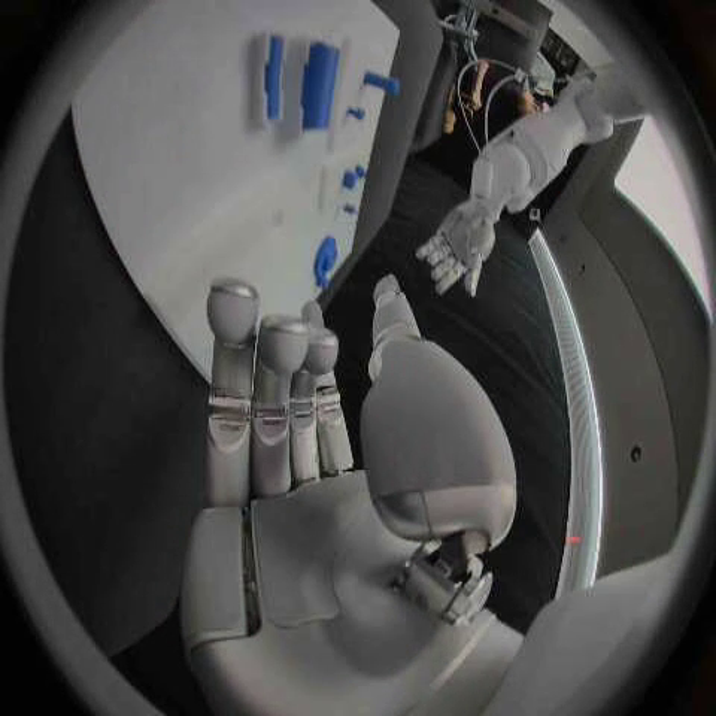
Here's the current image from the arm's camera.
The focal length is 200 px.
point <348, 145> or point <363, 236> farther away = point <363, 236>
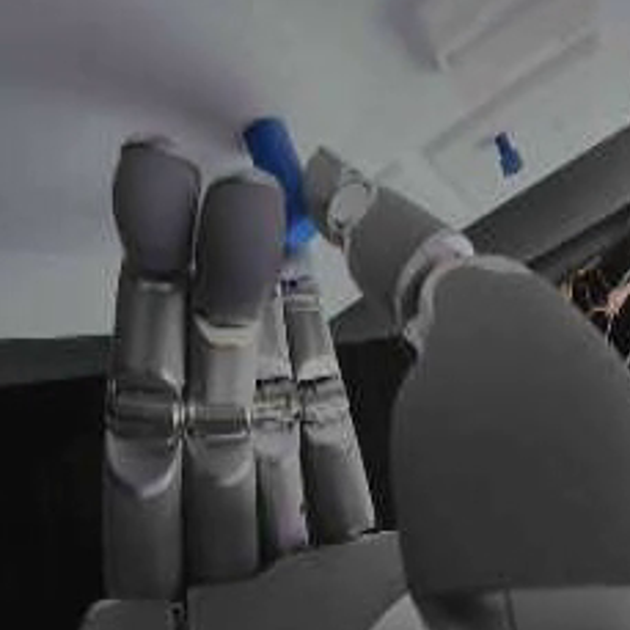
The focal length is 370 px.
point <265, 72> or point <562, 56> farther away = point <562, 56>
